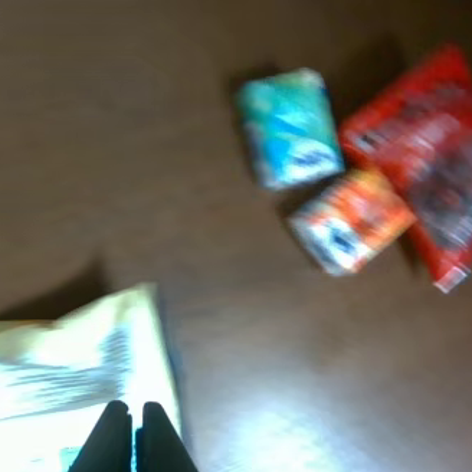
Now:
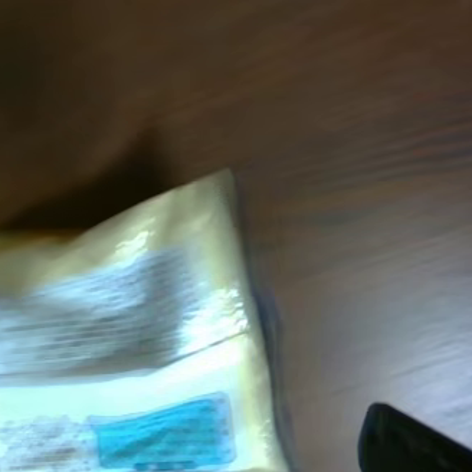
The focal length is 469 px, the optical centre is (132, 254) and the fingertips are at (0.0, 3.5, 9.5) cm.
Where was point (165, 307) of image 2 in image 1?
[117, 365]
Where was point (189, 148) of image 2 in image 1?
[121, 269]
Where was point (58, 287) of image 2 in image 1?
[47, 352]
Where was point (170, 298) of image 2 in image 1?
[120, 360]
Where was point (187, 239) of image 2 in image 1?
[130, 323]
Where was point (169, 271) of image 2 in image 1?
[118, 343]
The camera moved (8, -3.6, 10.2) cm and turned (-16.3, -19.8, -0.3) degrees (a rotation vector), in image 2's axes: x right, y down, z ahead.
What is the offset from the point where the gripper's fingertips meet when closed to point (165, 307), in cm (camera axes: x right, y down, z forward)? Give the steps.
Match in image 1: (117, 365)
Lens distortion: small
With the camera's turn undone = (117, 365) rotated by (16.3, 19.8, 0.3) degrees = (283, 231)
Shift in x = 283 - 165 = 118 px
Pixels from centre = 283 - 132 = 151 px
Depth = (focal length × move right - pixels from centre × move ahead) / shift = (469 × 8 - 151 × 10.2) / 118 = (3752 - 1540.2) / 118 = 2211.8 / 118 = 18.7 cm
Right of the camera = (x - centre x) × depth / focal length = (165 - 132) × 18.7 / 469 = 1.3 cm
Down from the camera = (y - centre y) × depth / focal length = (307 - 254) × 18.7 / 469 = 2.1 cm
From the fingertips = (right, down, depth) - fingertips = (1.3, 2.1, 18.7) - (0.0, 3.5, 9.5) = (1.3, -1.4, 9.2) cm
Between the fingers? no
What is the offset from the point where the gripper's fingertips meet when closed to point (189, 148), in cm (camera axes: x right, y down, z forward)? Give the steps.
Match in image 1: (121, 269)
Lens distortion: small
With the camera's turn undone = (121, 269) rotated by (16.3, 19.8, 0.3) degrees = (292, 129)
Shift in x = 292 - 189 = 103 px
Pixels from centre = 292 - 132 = 160 px
Depth = (focal length × move right - pixels from centre × move ahead) / shift = (469 × 8 - 160 × 10.2) / 103 = (3752 - 1632) / 103 = 2120 / 103 = 20.6 cm
Right of the camera = (x - centre x) × depth / focal length = (189 - 132) × 20.6 / 469 = 2.5 cm
Down from the camera = (y - centre y) × depth / focal length = (148 - 254) × 20.6 / 469 = -4.7 cm
From the fingertips = (right, down, depth) - fingertips = (2.5, -4.7, 20.6) - (0.0, 3.5, 9.5) = (2.5, -8.2, 11.1) cm
Between the fingers? no
